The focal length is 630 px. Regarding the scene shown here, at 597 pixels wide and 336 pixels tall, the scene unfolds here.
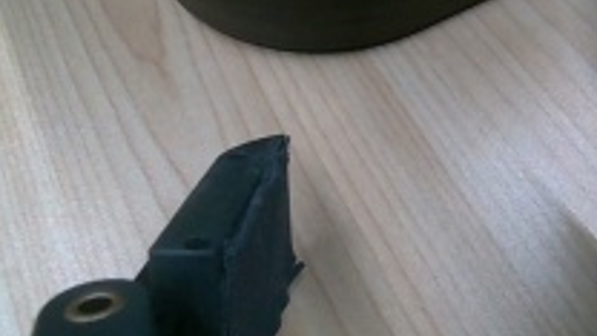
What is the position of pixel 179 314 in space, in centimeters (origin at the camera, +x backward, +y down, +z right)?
(-6.6, 1.5, -1.2)

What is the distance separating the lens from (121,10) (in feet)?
0.471

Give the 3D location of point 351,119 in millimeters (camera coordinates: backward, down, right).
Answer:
(-121, -10, 11)

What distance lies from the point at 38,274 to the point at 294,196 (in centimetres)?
4.5

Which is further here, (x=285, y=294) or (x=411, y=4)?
(x=411, y=4)

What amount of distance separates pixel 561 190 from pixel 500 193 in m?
0.011

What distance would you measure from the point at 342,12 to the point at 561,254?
0.195ft

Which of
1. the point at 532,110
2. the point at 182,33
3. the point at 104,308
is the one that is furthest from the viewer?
the point at 182,33

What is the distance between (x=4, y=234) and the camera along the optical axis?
12.1cm

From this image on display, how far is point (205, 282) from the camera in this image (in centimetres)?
6.5

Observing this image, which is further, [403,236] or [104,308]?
[403,236]

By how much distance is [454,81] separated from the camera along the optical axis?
0.122m

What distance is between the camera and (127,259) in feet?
0.375

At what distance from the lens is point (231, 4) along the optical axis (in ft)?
0.404

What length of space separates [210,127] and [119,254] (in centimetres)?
2.8

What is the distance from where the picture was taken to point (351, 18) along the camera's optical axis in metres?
0.119

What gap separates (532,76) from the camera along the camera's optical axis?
12.0cm

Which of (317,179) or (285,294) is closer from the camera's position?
(285,294)

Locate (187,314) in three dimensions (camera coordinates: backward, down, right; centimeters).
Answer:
(-6.6, 1.5, -1.1)

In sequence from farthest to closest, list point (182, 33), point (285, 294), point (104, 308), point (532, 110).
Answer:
1. point (182, 33)
2. point (532, 110)
3. point (285, 294)
4. point (104, 308)

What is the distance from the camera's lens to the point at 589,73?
0.118m

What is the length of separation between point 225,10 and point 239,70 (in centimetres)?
1.3
